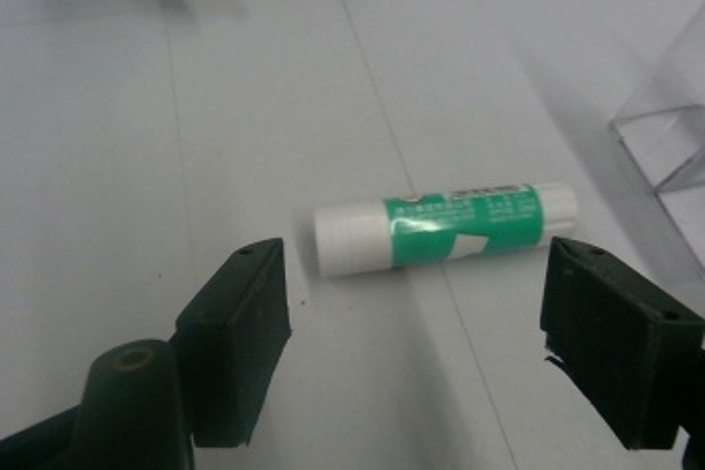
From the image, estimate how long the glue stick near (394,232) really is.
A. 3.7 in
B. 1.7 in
A

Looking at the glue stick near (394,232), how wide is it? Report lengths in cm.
2.3 cm

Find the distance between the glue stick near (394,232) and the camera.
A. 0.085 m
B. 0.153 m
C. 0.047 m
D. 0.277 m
B

